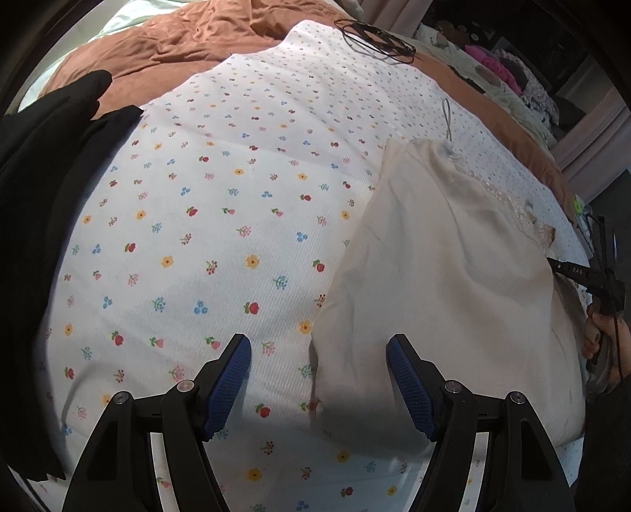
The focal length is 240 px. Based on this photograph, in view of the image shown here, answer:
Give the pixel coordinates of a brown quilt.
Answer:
(189,35)

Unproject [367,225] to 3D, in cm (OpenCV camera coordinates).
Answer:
(3.3, -3.2, 15.5)

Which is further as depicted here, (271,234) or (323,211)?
(323,211)

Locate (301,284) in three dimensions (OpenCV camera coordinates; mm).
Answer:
(-8, 6, 136)

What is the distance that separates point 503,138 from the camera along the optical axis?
44.0cm

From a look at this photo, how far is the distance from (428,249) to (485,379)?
0.103 metres

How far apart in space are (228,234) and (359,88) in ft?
1.192

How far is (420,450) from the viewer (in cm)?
11.1

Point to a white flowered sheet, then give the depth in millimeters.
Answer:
(221,205), 142 millimeters

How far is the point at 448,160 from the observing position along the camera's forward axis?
8.54 inches

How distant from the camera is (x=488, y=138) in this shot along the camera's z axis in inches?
15.85

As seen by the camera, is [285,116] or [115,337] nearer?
[115,337]

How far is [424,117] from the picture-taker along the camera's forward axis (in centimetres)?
34.7

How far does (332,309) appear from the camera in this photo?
12.8 centimetres

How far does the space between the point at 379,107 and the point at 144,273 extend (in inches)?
14.45

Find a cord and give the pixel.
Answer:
(446,117)

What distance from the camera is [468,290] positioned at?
154 millimetres

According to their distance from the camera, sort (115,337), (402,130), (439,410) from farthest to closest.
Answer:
1. (402,130)
2. (115,337)
3. (439,410)

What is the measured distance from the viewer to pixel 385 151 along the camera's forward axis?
8.93 inches

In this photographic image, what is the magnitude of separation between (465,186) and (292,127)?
183 millimetres
